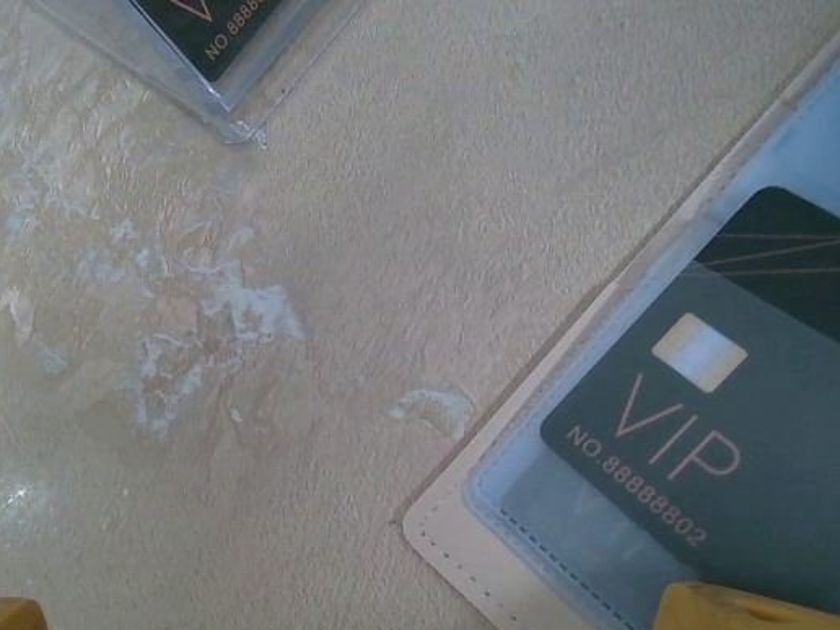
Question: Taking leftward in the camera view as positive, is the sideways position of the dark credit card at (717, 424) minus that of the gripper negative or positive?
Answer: negative

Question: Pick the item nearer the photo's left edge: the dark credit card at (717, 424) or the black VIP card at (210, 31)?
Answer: the black VIP card

